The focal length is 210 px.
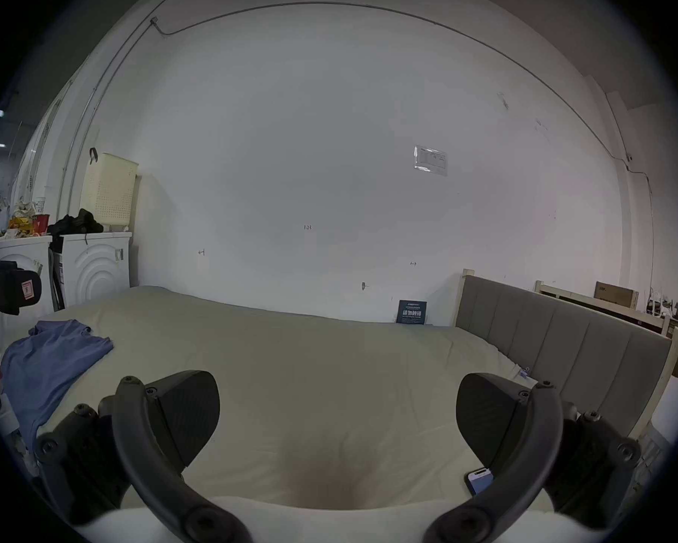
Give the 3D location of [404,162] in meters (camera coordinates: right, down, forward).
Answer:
(0.375, -0.626, 1.083)

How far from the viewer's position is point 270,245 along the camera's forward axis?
111.9 centimetres

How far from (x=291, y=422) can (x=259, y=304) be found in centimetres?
86.2

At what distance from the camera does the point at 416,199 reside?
1.11 metres

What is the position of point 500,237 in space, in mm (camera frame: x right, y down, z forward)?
(1077, -223, 1150)

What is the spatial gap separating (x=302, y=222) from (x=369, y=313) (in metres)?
0.62

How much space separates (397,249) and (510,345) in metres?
0.75

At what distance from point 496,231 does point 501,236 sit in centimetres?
6.1

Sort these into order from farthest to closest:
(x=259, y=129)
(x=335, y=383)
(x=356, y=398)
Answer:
(x=259, y=129) > (x=335, y=383) > (x=356, y=398)

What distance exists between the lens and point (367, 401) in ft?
1.56

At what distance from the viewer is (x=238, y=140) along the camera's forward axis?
3.392 feet

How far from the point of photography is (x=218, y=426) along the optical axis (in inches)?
12.45

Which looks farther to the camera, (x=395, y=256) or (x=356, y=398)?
(x=395, y=256)

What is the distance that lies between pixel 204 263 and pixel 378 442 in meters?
1.24

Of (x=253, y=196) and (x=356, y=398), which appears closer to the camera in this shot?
(x=356, y=398)

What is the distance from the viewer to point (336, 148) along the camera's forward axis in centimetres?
106.4

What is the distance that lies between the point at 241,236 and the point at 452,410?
1215 mm

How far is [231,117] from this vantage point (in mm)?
1009

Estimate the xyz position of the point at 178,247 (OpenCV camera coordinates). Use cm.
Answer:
(-101.7, -15.2, 110.0)

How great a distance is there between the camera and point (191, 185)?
1.06m

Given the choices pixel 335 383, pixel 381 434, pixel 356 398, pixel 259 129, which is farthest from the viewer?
pixel 259 129

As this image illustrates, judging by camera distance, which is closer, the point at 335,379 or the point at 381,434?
the point at 381,434

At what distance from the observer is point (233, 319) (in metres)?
0.88
